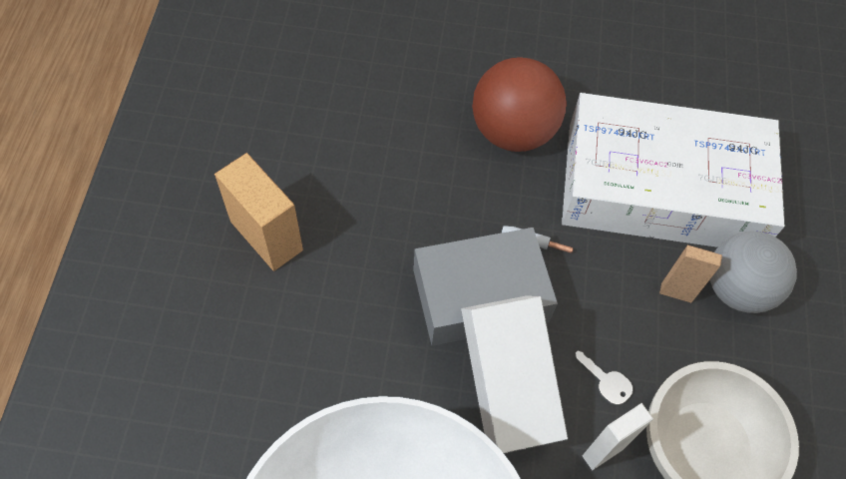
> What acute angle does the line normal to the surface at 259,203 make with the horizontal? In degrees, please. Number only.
90
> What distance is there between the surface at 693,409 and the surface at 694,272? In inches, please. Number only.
3.6
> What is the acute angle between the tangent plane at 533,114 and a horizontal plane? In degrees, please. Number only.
49
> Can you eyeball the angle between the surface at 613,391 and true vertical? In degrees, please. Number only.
90
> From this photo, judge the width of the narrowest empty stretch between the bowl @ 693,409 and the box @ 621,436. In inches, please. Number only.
0.4
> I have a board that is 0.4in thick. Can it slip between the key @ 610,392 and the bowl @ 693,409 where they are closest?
Yes.
